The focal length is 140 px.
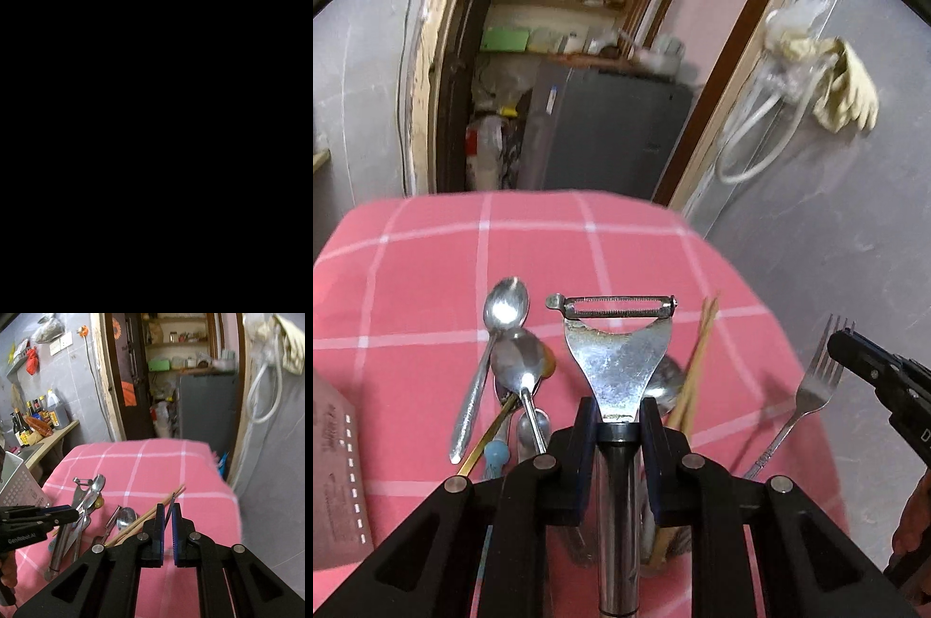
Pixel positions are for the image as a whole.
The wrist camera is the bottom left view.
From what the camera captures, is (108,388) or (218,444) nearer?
(108,388)

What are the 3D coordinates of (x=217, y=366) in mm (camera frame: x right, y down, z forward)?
(483, -782, 844)

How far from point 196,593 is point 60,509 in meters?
0.210

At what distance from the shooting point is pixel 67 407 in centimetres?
71.3

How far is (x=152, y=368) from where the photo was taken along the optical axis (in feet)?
4.803

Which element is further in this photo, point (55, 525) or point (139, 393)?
point (139, 393)

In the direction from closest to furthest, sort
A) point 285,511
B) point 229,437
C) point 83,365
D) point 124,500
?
point 124,500 < point 285,511 < point 83,365 < point 229,437

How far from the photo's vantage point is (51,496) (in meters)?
0.313

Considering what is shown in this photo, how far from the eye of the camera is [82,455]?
0.401 m

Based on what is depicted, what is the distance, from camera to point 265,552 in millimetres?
475

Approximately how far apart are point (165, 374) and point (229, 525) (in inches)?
75.62

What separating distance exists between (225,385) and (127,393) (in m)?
0.966

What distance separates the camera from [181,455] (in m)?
0.313

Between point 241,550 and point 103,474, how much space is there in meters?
0.315

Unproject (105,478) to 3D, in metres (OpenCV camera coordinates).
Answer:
(-0.108, 0.029, 0.318)

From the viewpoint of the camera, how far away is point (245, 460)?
74.3 cm

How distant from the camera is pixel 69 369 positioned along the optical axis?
0.557 meters
